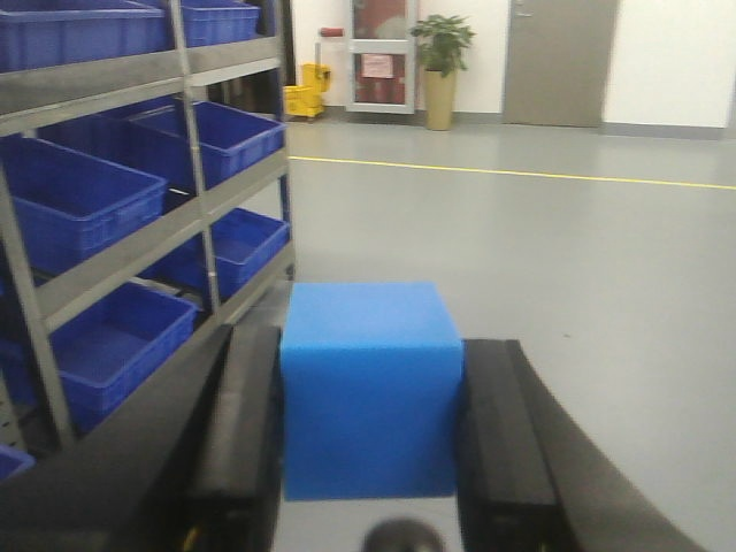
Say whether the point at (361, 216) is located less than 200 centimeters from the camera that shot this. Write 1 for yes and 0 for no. 0
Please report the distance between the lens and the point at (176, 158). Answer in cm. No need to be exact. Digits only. 174
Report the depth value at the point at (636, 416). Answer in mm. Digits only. 1607
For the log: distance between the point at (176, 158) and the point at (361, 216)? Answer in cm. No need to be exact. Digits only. 150
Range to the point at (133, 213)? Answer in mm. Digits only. 1413
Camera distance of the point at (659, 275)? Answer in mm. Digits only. 2411
